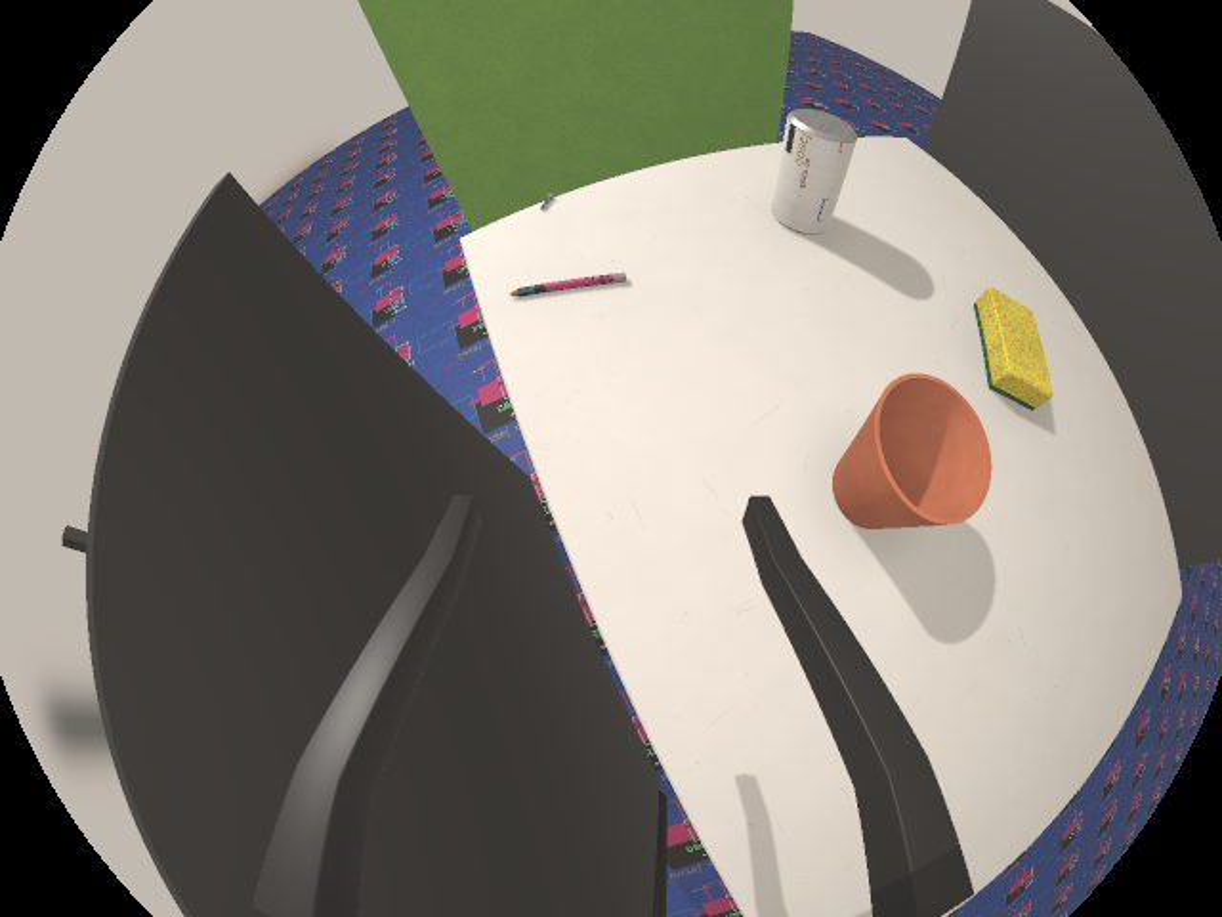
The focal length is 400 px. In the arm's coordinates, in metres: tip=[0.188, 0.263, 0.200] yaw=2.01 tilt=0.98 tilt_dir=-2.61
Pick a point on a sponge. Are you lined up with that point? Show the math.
Sponge: at (1012, 350)
Going straight down, the gripper lands at: (640, 555)
Error right in the image ≈ 0.363 m
Error up in the image ≈ 0.148 m
Image right, in the arm's axes = (cos(yaw), sin(yaw)) = (cos(2.01), sin(2.01)) = (-0.425, 0.905)
Image up, in the arm's axes = (-sin(yaw), cos(yaw)) = (-0.905, -0.425)
Move = error right × image right + error up × image up = 0.363 × (-0.425, 0.905) + 0.148 × (-0.905, -0.425) = (-0.288, 0.266) m
New position = tip + move = (0.188, 0.263) + (-0.288, 0.266) = (-0.100, 0.529) m
Length of the move = √((-0.288)² + 0.266²) = 0.392 m
Lined up (within 0.02 m)? 0.392 ≥ 0.02, so no
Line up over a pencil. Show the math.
Pencil: at (569, 283)
Going straight down, the gripper lands at: (640, 555)
Error right in the image ≈ -0.056 m
Error up in the image ≈ 0.232 m
Image right, in the arm's axes = (cos(yaw), sin(yaw)) = (cos(2.01), sin(2.01)) = (-0.425, 0.905)
Image up, in the arm's axes = (-sin(yaw), cos(yaw)) = (-0.905, -0.425)
Move = error right × image right + error up × image up = -0.056 × (-0.425, 0.905) + 0.232 × (-0.905, -0.425) = (-0.186, -0.149) m
New position = tip + move = (0.188, 0.263) + (-0.186, -0.149) = (0.002, 0.114) m
Length of the move = √((-0.186)² + (-0.149)²) = 0.238 m
Already lined up (within 0.02 m)? 0.238 ≥ 0.02, so no
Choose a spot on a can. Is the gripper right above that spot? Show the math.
Can: at (812, 170)
Going straight down, the gripper lands at: (640, 555)
Error right in the image ≈ 0.170 m
Error up in the image ≈ 0.303 m
Image right, in the arm's axes = (cos(yaw), sin(yaw)) = (cos(2.01), sin(2.01)) = (-0.425, 0.905)
Image up, in the arm's axes = (-sin(yaw), cos(yaw)) = (-0.905, -0.425)
Move = error right × image right + error up × image up = 0.170 × (-0.425, 0.905) + 0.303 × (-0.905, -0.425) = (-0.346, 0.025) m
New position = tip + move = (0.188, 0.263) + (-0.346, 0.025) = (-0.158, 0.288) m
Length of the move = √((-0.346)² + 0.025²) = 0.347 m
Lined up (within 0.02 m)? 0.347 ≥ 0.02, so no
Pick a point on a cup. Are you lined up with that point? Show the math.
Cup: at (917, 457)
Going straight down, the gripper lands at: (640, 555)
Error right in the image ≈ 0.200 m
Error up in the image ≈ 0.050 m
Image right, in the arm's axes = (cos(yaw), sin(yaw)) = (cos(2.01), sin(2.01)) = (-0.425, 0.905)
Image up, in the arm's axes = (-sin(yaw), cos(yaw)) = (-0.905, -0.425)
Move = error right × image right + error up × image up = 0.200 × (-0.425, 0.905) + 0.050 × (-0.905, -0.425) = (-0.130, 0.160) m
New position = tip + move = (0.188, 0.263) + (-0.130, 0.160) = (0.058, 0.423) m
Length of the move = √((-0.130)² + 0.160²) = 0.206 m
Lined up (within 0.02 m)? 0.206 ≥ 0.02, so no
